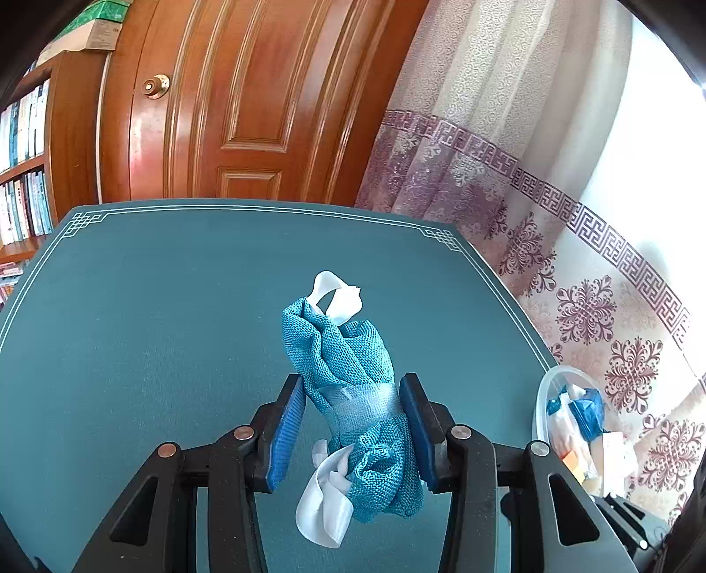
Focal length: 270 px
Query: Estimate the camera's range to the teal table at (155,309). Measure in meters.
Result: 0.208 meters
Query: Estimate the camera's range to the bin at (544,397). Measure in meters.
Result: 0.225 meters
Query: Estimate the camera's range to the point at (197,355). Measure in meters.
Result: 0.195 meters
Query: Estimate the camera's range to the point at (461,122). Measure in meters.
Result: 0.369 meters
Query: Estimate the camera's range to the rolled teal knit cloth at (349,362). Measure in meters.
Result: 0.105 meters
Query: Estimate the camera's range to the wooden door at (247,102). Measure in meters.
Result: 0.513 meters
